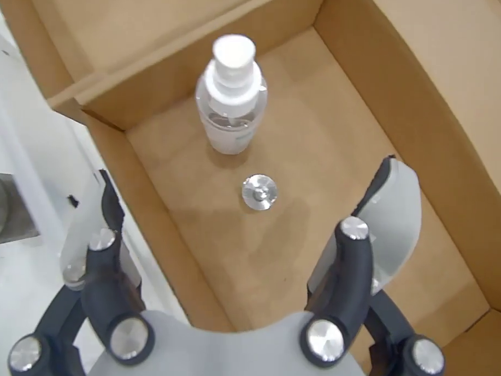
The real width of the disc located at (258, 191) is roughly 3 cm.
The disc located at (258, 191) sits 22 cm from the camera.
